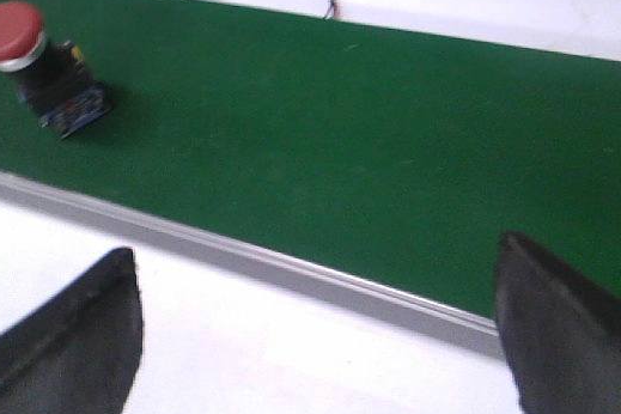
claw alignment to the red button at pixel 5,30 - left by 15 cm and up by 1 cm
the red button at pixel 5,30 distance from viewpoint - 28 cm
